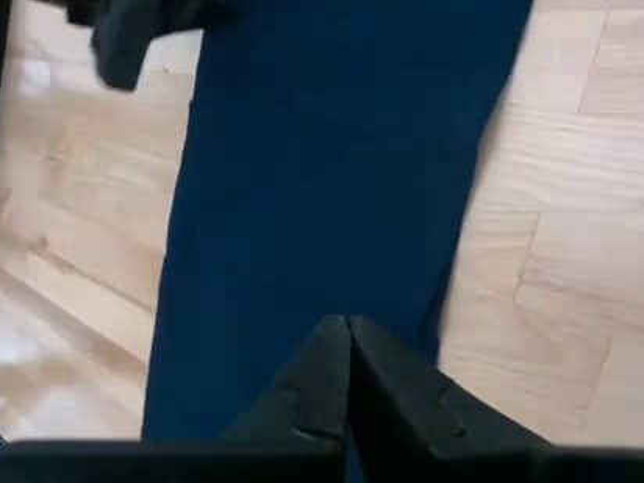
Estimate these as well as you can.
Prompt: What's the distance to pixel (113, 266) from the camera position? Tell me briefly.
Response: Roughly 434 millimeters.

Prompt: What's the distance to pixel (113, 338) from the camera position? Tell me briefly.
Response: Roughly 432 millimeters.

Prompt: What's the distance to pixel (529, 208) from the camera position? Tell me briefly.
Response: Roughly 247 millimeters.

Prompt: What's the distance to pixel (236, 178) from the camera position? Tell me briefly.
Response: Roughly 352 millimeters.

Prompt: What's the distance to pixel (521, 86) from the camera position? Tell me briefly.
Response: Roughly 250 millimeters.

Prompt: What's the distance to pixel (518, 132) from the camera position? Tell me briefly.
Response: Roughly 251 millimeters.

Prompt: how far is pixel (529, 208) from pixel (521, 86) in real life
Tell me briefly.
Response: roughly 60 millimeters

